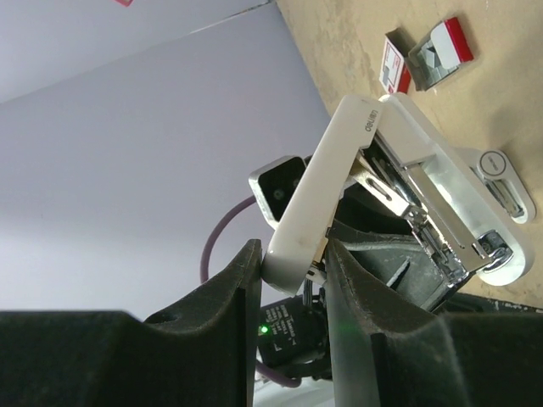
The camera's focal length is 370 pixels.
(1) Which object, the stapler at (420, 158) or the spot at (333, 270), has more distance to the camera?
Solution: the stapler at (420, 158)
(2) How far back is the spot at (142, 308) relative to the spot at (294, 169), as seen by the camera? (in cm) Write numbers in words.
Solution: fifty-three centimetres
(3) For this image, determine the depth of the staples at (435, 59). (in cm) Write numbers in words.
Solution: thirty centimetres
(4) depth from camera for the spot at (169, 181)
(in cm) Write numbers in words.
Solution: eighty-seven centimetres
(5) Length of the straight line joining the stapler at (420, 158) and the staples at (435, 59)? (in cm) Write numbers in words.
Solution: eighteen centimetres
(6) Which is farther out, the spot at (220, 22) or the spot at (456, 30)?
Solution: the spot at (220, 22)
